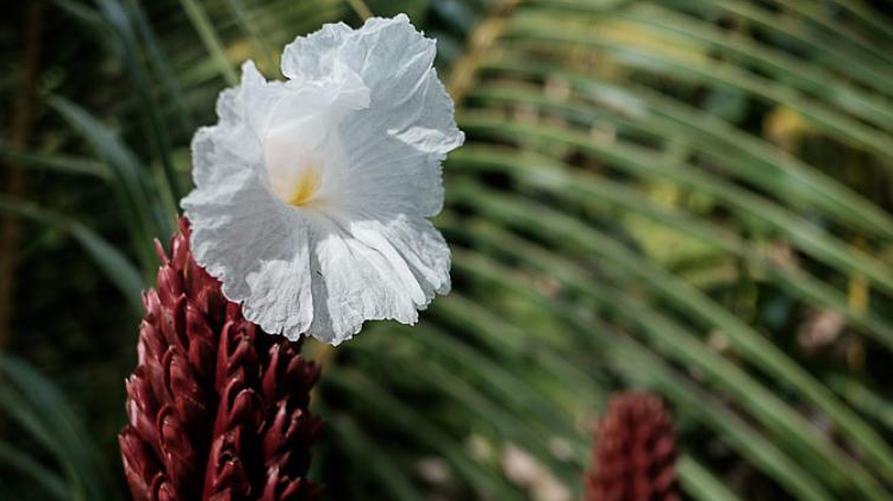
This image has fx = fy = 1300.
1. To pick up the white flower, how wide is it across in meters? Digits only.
0.076
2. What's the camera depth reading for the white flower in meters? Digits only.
0.306
